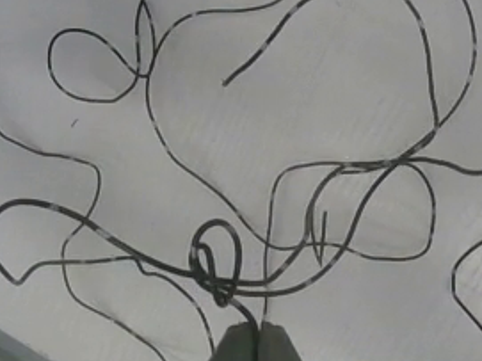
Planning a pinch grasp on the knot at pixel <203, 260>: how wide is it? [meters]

Roughly 0.027 meters

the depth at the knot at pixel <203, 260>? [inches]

Roughly 14.0 inches

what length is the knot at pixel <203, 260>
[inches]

Roughly 1.7 inches

